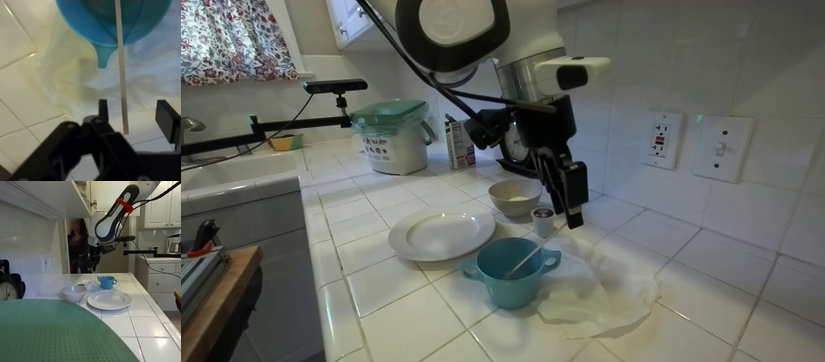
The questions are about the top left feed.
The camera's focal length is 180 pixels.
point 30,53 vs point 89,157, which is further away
point 89,157
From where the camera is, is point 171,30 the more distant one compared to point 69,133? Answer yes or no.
yes
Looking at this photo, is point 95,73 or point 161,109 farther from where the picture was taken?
point 95,73
